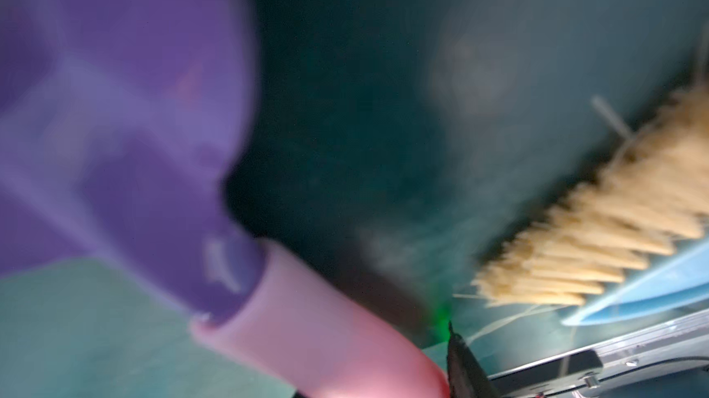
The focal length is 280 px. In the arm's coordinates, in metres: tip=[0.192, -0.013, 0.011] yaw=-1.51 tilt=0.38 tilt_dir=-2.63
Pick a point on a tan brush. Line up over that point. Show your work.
Tan brush: pixel (699, 163)
Spot straight below the gripper: (384, 337)
Gap right in the picture ≈ 0.056 m
Gap up in the picture ≈ 0.073 m
Picture right, in the arm's axes = (cos(yaw), sin(yaw)) = (cos(-1.51), sin(-1.51)) = (0.061, -0.998)
Picture up, in the arm's axes = (-sin(yaw), cos(yaw)) = (0.998, 0.061)
Move = gap right × picture right + gap up × picture up = 0.056 × (0.061, -0.998) + 0.073 × (0.998, 0.061) = (0.076, -0.051) m
Goal = tip + move = (0.192, -0.013) + (0.076, -0.051) = (0.268, -0.064) m
Length of the move = √(0.076² + (-0.051)²) = 0.092 m
Lined up before the move (within 0.02 m)? 0.092 ≥ 0.02, so no
